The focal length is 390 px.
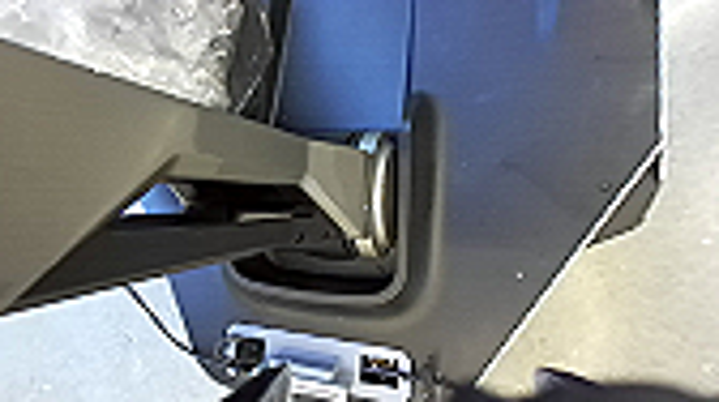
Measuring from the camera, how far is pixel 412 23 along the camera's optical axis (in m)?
0.416

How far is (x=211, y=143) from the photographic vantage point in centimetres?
17.4

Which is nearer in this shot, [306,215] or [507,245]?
[306,215]

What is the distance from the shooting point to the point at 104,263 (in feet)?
0.469

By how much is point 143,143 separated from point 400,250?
264 mm

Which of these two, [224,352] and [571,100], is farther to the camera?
[224,352]

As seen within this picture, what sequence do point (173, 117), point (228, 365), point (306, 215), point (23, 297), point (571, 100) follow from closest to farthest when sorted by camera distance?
point (23, 297) → point (173, 117) → point (306, 215) → point (571, 100) → point (228, 365)

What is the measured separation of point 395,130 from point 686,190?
470 millimetres

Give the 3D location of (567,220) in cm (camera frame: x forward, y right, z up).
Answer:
(34.5, 18.6, -1.6)

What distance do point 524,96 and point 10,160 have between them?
1.225ft

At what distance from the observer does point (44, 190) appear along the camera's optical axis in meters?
0.114

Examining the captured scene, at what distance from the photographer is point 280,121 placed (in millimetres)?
474

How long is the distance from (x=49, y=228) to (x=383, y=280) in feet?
1.039

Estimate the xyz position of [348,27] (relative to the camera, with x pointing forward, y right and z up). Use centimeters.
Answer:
(46.6, -1.2, 21.2)

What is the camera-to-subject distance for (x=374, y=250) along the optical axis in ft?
1.136

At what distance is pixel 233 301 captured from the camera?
1.566 feet

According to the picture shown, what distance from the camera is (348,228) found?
0.306m

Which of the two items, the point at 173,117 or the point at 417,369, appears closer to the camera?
the point at 173,117

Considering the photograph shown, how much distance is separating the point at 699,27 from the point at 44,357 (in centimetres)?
150.4

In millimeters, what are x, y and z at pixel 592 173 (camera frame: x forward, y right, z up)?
(342, 208, 26)

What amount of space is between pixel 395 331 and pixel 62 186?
325mm

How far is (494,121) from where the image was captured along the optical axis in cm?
36.9

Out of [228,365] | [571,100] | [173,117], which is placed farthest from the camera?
[228,365]
